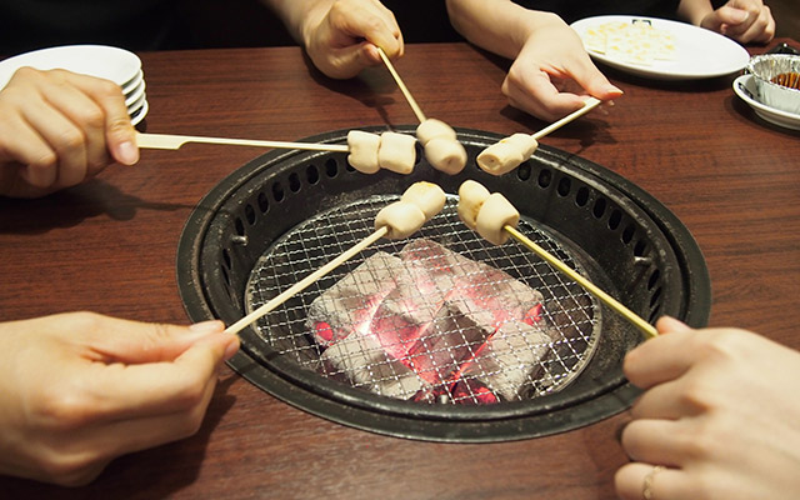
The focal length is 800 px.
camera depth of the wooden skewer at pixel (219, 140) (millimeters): 609
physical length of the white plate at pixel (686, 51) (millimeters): 188
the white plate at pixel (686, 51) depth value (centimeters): 85.0
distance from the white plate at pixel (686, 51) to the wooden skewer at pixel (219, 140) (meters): 0.520
